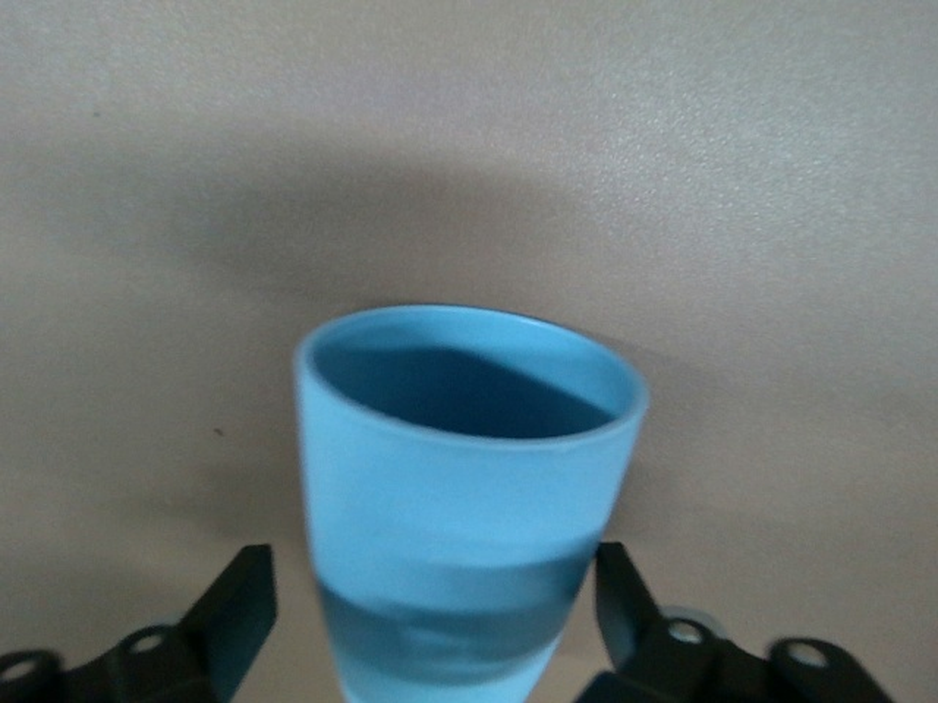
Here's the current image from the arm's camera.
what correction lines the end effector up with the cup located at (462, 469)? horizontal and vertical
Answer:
right 0.3 inches / up 1.7 inches
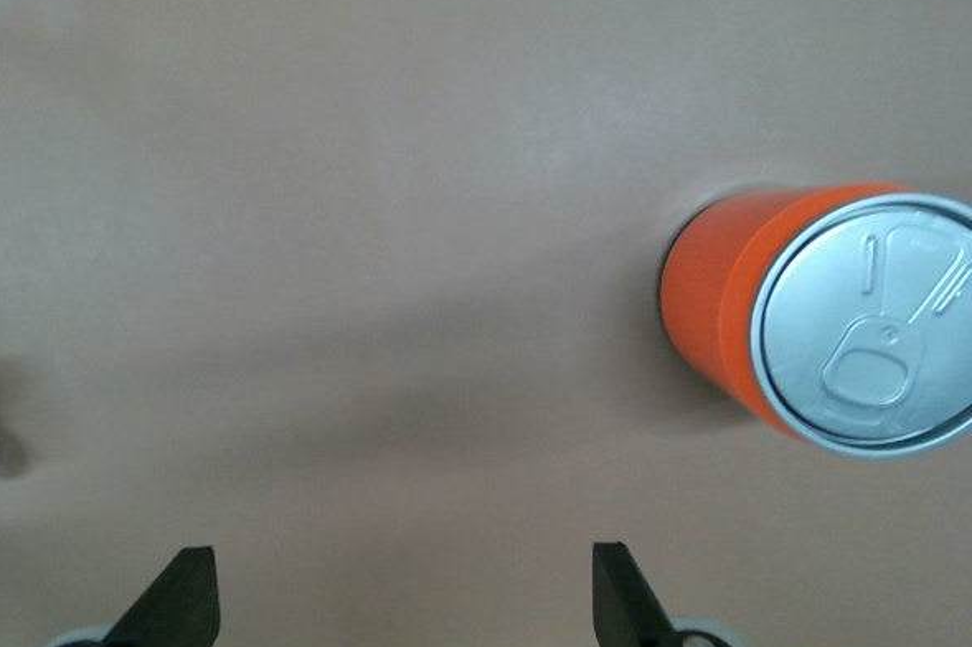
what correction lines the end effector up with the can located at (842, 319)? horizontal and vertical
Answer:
right 10.1 inches / up 1.3 inches
